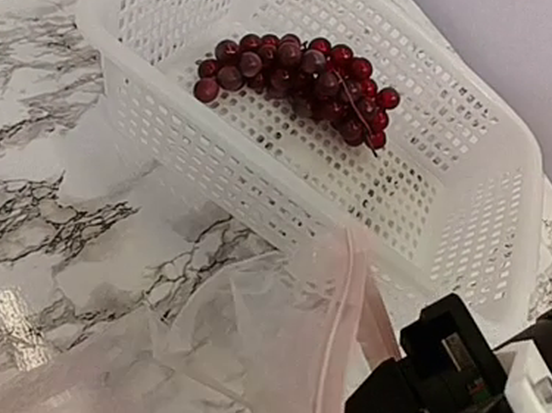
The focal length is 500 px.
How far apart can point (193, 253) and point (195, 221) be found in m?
0.025

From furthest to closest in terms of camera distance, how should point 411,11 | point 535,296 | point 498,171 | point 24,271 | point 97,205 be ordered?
point 411,11 → point 535,296 → point 498,171 → point 97,205 → point 24,271

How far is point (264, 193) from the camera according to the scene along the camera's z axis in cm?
29.7

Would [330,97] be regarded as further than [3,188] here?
Yes

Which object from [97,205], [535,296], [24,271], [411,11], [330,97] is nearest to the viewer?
[24,271]

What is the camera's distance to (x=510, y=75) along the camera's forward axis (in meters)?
0.677

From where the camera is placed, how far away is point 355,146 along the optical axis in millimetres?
456

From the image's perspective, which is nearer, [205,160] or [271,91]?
[205,160]

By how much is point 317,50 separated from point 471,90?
0.504 ft

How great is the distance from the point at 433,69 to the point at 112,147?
290 millimetres

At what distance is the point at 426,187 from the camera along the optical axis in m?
0.474

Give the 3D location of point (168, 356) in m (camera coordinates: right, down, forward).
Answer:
(-0.066, 0.088, 0.285)

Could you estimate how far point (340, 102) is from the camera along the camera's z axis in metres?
0.406

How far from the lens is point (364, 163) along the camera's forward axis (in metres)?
0.452

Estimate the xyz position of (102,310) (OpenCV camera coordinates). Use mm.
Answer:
(-106, 60, 284)

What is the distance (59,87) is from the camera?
352mm

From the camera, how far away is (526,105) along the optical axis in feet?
2.205

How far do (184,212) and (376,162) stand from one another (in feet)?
0.651

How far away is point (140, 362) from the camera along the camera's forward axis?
277 millimetres

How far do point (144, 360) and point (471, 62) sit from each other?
66.5 cm

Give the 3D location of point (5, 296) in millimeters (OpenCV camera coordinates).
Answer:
(-161, 48, 262)

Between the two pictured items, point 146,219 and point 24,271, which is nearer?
point 24,271

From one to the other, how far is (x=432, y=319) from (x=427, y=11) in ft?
2.354
